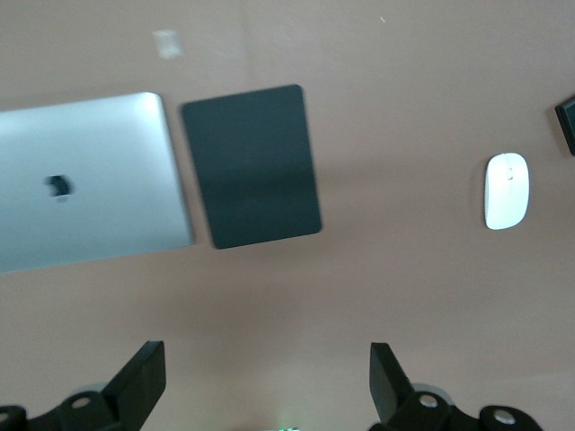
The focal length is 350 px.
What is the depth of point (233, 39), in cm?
42.4
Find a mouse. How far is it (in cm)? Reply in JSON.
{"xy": [508, 190], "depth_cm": 49.4}
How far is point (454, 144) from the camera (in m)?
0.482
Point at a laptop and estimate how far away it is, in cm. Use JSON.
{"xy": [85, 192], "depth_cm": 46.5}
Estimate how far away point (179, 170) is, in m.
0.472
